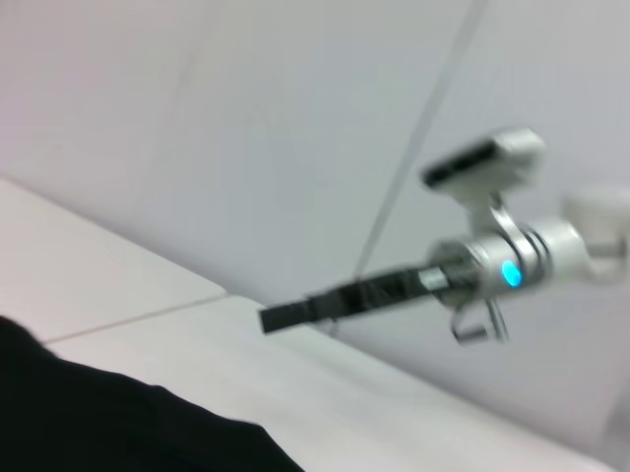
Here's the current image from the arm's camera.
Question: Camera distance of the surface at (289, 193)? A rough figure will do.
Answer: Around 92 cm.

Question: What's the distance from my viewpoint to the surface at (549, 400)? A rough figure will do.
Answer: It's 81 cm away.

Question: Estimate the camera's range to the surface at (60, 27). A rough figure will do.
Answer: 100 cm or so.

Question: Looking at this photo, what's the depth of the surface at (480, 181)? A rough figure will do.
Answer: Its depth is about 53 cm.

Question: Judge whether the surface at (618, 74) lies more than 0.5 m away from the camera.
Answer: Yep.

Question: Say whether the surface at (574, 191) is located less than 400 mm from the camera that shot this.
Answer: Nope.

